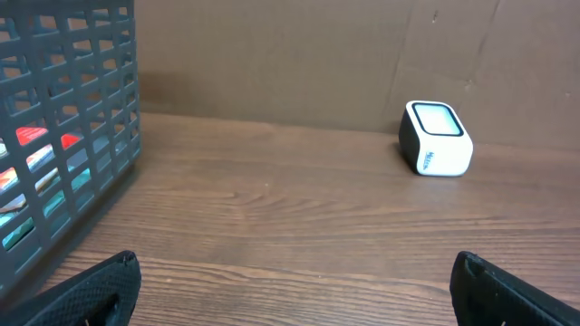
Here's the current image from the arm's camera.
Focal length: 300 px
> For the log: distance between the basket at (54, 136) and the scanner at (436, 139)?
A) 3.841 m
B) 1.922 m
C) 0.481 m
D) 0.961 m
C
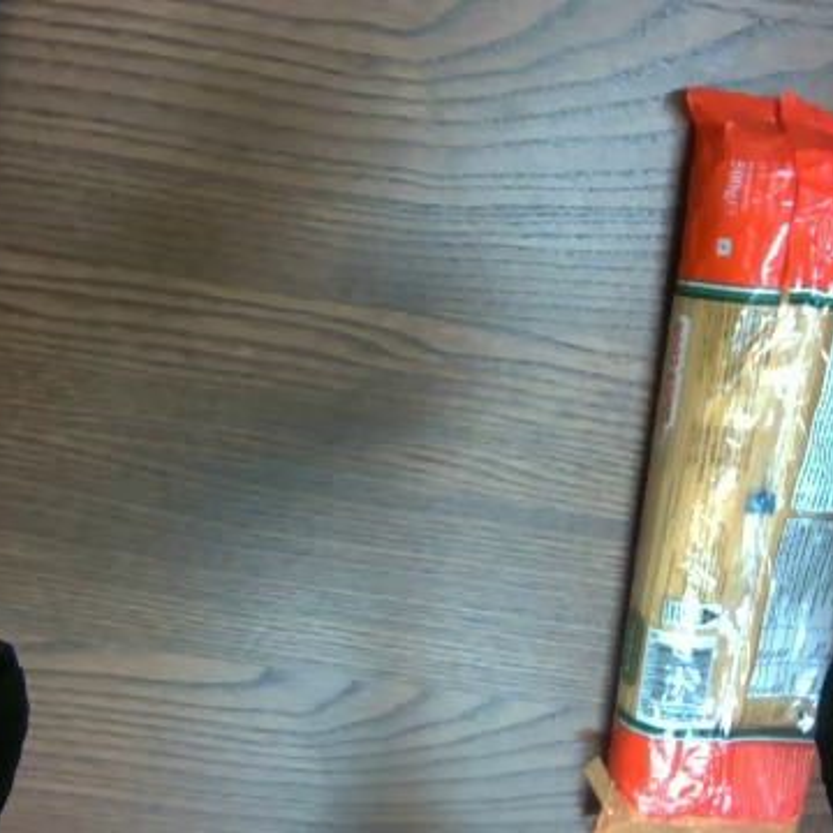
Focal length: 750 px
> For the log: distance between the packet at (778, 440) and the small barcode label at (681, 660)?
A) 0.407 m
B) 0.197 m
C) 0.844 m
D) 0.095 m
D
